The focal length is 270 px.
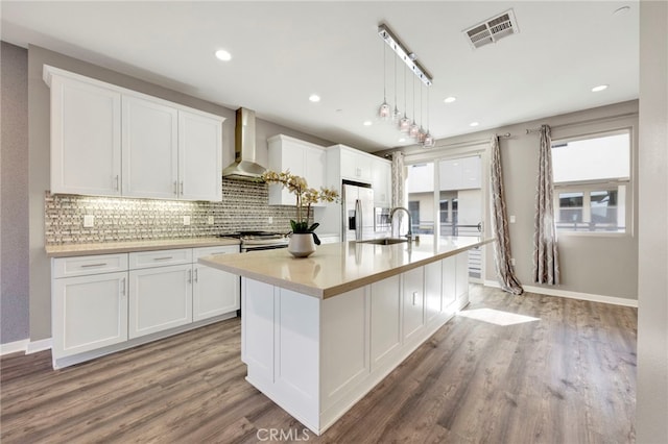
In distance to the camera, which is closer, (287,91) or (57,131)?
(57,131)

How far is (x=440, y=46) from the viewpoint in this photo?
7.63 ft

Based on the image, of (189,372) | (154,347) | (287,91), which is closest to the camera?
(189,372)

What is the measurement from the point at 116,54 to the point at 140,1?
861mm

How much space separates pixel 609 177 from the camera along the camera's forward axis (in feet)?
12.2

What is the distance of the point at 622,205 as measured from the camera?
12.0 ft

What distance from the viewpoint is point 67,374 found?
198 cm

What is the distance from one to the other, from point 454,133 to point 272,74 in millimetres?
3405

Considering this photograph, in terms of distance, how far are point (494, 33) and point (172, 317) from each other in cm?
375

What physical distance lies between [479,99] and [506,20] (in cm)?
146

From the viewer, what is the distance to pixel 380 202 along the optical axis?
18.1ft

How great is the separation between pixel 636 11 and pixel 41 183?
4.87 m

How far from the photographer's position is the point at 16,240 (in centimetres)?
236

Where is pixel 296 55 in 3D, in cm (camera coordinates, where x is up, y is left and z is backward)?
(153, 34, -247)

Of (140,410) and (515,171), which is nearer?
(140,410)

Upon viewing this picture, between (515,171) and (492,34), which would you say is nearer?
(492,34)

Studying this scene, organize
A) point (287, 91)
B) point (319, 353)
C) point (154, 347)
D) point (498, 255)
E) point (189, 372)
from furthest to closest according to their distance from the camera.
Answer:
point (498, 255) → point (287, 91) → point (154, 347) → point (189, 372) → point (319, 353)

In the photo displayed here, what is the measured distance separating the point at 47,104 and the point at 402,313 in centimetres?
356

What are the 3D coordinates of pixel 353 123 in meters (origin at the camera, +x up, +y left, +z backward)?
(1.56, -0.31, -4.25)

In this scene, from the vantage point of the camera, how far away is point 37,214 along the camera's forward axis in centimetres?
230

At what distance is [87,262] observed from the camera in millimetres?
2141

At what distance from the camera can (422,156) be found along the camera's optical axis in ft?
17.6

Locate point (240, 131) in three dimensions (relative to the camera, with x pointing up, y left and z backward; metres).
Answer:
(1.22, 1.26, -3.63)
